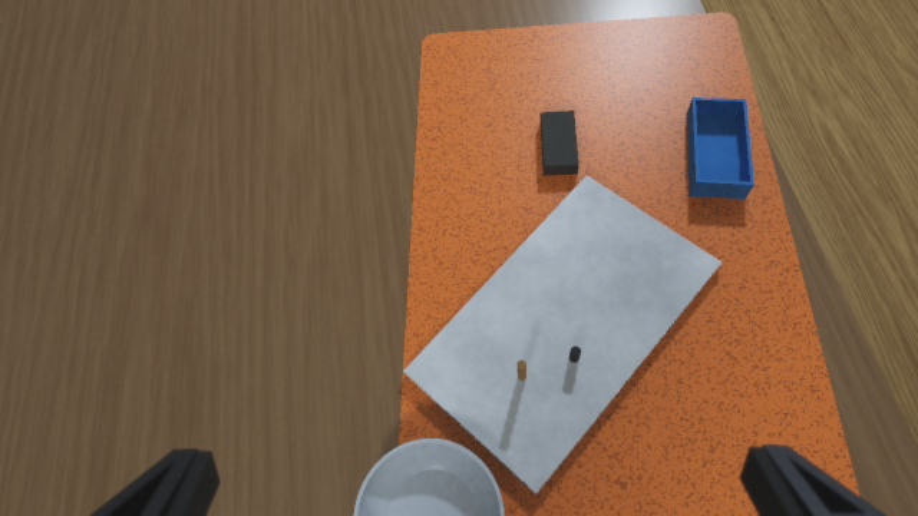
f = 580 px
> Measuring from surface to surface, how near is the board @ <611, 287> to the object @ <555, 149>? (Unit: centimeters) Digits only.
0.9
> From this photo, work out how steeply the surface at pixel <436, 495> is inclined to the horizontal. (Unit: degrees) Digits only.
0
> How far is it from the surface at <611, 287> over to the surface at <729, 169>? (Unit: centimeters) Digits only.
14.2
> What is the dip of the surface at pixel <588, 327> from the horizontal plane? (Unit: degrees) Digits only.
0
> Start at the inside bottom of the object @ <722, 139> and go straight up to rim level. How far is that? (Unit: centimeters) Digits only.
1.8
